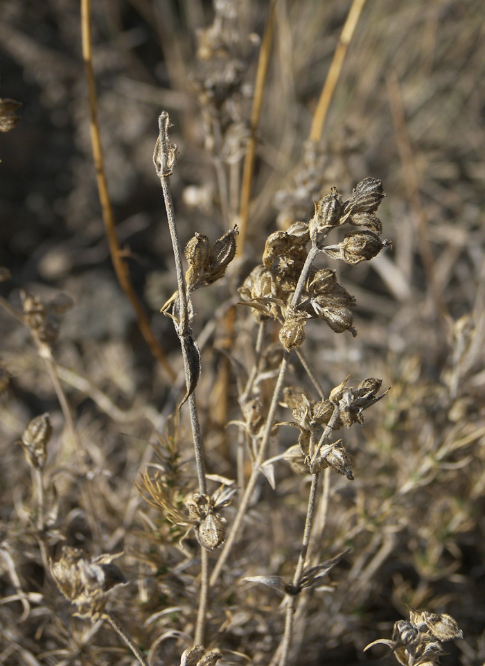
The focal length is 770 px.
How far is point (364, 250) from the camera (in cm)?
14.3
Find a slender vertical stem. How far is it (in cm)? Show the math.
Location: (182, 331)
Opposite edges: (161, 115), (203, 635)
Span in pixels = √((203 − 161)² + (635 − 115)²) = 522 px
Actual span ≈ 9.6 cm
Depth = focal length × actual span / span in pixels = 770 × 9.6 / 522 = 14.2 cm
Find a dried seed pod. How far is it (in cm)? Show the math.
Location: (86, 579)
Opposite edges: (62, 547), (105, 603)
Span in pixels = √((105 − 62)² + (603 − 547)²) = 71 px
Actual span ≈ 1.4 cm
Depth = focal length × actual span / span in pixels = 770 × 1.4 / 71 = 15.2 cm
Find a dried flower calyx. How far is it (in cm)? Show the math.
Location: (420, 637)
Opposite edges: (364, 651), (457, 625)
Span in pixels = √((457 − 364)² + (651 − 625)²) = 97 px
Actual span ≈ 2.0 cm
Depth = focal length × actual span / span in pixels = 770 × 2.0 / 97 = 15.9 cm
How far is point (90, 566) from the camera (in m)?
0.152
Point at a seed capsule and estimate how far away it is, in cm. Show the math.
Location: (37, 440)
Opposite edges: (33, 466), (41, 414)
Span in pixels = √((41 − 33)² + (466 − 414)²) = 53 px
Actual span ≈ 1.2 cm
Depth = focal length × actual span / span in pixels = 770 × 1.2 / 53 = 17.4 cm
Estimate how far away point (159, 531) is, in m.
0.186
